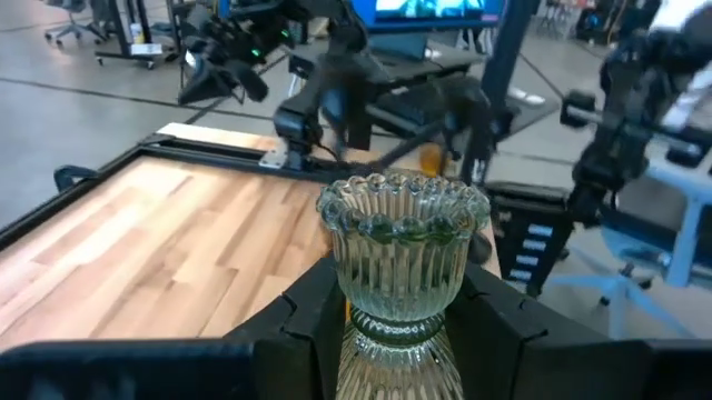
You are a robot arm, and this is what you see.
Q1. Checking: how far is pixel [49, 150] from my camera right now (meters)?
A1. 2.355 meters

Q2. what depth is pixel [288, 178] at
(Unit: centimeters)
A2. 79.1 centimeters

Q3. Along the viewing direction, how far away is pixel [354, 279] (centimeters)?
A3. 8.2 centimeters

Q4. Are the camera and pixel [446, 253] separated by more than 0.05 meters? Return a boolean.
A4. True

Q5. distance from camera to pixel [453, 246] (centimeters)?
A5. 7.6 centimeters

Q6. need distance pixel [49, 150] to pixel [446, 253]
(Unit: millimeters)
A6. 3098 millimeters

